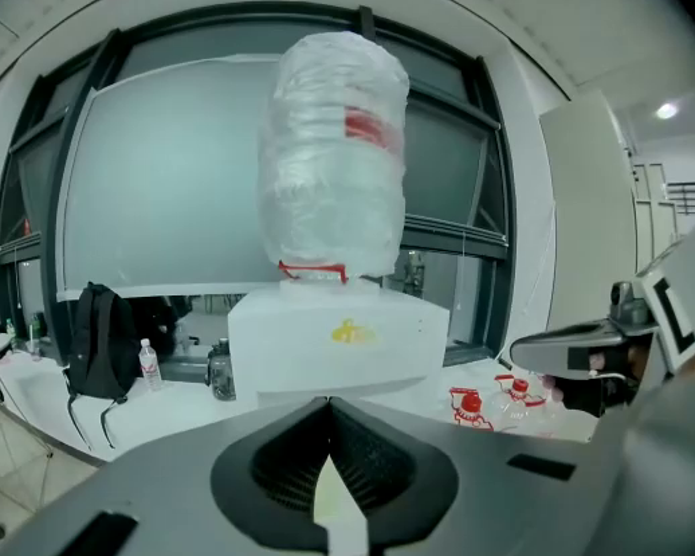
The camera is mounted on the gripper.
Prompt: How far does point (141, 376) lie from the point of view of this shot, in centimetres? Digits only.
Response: 57

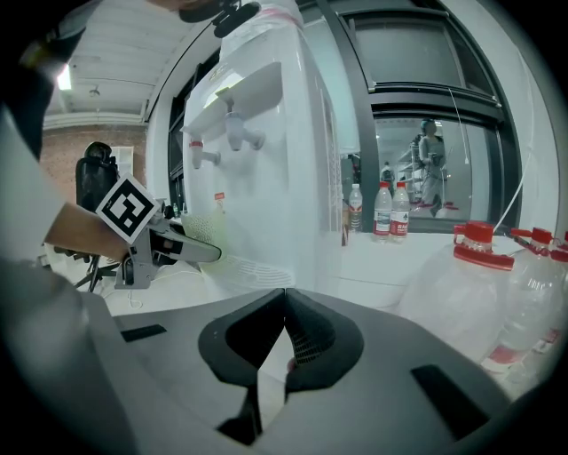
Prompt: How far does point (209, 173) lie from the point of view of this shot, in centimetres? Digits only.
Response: 25

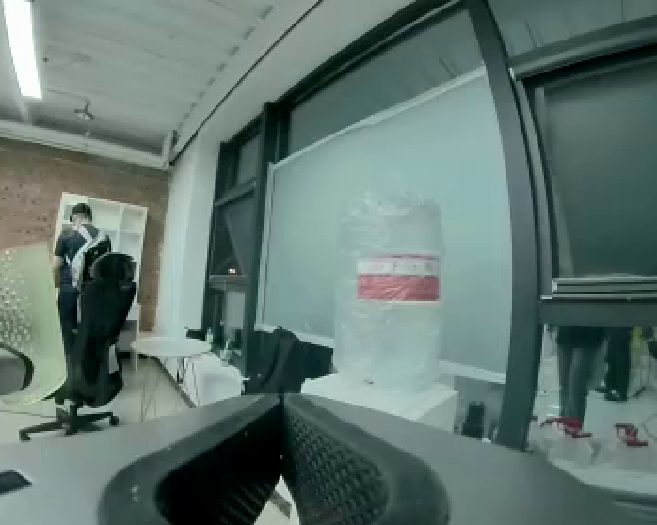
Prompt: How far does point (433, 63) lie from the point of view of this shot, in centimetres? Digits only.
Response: 126

